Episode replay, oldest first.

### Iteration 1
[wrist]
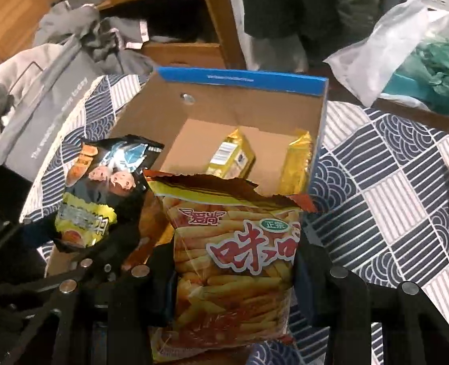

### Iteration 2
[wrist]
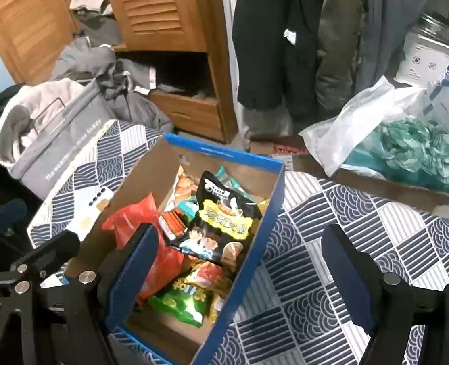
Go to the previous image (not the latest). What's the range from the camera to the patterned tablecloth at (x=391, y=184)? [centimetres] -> 25.7 centimetres
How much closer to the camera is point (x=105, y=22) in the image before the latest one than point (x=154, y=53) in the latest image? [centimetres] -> 26.8 centimetres
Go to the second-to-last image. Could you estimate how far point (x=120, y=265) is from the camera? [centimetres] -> 13.5 centimetres
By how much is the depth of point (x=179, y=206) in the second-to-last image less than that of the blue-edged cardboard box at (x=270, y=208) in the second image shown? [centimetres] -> 23.3 centimetres
